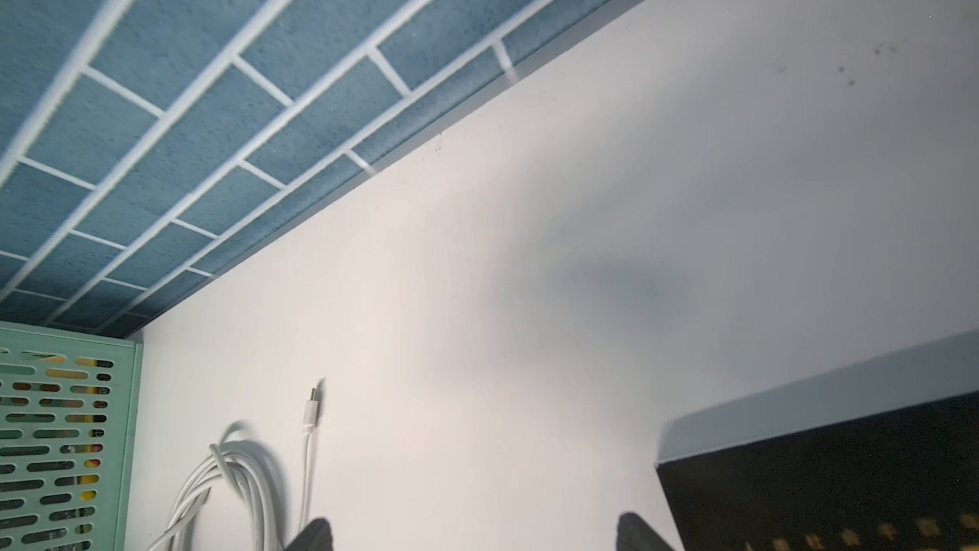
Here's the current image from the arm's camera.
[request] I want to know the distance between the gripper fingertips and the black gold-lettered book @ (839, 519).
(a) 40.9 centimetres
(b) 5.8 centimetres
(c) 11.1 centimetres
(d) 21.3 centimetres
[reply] c
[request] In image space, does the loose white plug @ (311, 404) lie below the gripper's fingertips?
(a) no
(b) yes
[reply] a
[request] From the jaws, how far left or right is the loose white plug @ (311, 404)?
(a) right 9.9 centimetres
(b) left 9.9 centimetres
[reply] b
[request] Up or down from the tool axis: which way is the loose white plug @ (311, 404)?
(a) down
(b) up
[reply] a
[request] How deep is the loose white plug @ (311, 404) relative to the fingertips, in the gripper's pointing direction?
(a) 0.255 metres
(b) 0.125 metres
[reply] b
